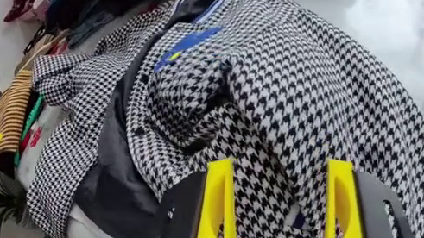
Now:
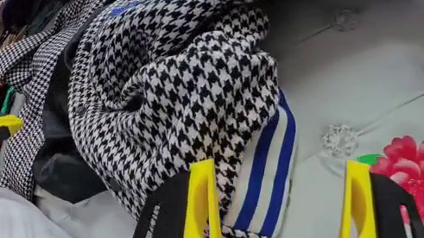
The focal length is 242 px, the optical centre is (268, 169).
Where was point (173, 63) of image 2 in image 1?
moved
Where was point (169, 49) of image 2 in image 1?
moved
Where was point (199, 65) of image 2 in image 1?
moved
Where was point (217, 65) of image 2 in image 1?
moved
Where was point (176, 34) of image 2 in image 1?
moved
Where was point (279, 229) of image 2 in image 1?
out of view
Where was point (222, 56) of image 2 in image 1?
moved
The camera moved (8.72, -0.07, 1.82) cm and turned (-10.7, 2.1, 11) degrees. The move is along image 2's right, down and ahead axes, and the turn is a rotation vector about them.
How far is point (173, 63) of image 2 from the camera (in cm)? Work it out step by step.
Same point in image 1: it moved, so can't triangulate
Depth by eye: about 16.2 cm
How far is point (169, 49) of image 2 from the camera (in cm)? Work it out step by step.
Same point in image 1: it moved, so can't triangulate
Depth by eye: about 17.9 cm
